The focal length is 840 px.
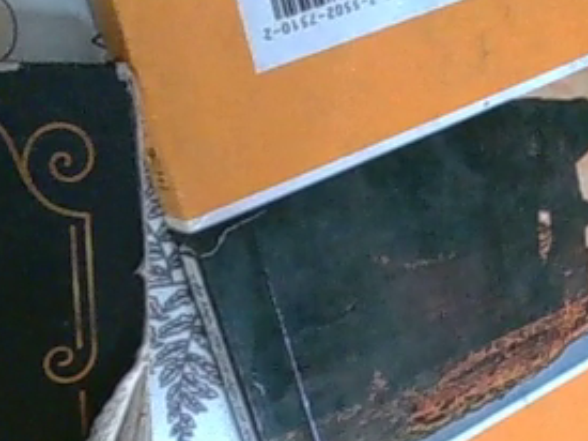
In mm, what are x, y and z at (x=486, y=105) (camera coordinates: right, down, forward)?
(29, -17, 131)

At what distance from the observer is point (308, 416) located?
0.12 m

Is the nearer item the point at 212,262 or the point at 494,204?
the point at 212,262

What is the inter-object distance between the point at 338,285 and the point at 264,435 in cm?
2.5

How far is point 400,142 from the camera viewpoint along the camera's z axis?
124 mm

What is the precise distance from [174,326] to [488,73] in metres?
0.06

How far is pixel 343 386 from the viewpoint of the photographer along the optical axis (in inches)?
4.99

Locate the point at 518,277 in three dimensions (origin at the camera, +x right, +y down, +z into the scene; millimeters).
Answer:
(37, 10, 140)

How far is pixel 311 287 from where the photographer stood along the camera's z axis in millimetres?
121

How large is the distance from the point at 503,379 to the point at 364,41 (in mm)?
63

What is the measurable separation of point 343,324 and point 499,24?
5.0 cm

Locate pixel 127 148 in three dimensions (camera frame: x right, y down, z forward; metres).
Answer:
(-0.021, -0.009, 0.103)

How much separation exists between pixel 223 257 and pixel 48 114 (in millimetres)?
30

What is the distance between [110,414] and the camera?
102mm

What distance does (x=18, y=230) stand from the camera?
0.320 ft

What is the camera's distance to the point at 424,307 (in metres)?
0.13

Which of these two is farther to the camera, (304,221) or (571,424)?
(571,424)

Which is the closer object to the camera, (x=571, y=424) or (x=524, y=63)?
(x=524, y=63)

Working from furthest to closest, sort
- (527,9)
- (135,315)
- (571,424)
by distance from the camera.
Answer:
1. (571,424)
2. (527,9)
3. (135,315)

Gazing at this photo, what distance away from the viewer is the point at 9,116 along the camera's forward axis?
3.79 inches

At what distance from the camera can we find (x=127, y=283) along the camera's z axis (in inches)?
4.11

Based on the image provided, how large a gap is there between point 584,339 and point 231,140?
0.258 feet

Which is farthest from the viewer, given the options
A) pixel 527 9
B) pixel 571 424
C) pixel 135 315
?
pixel 571 424
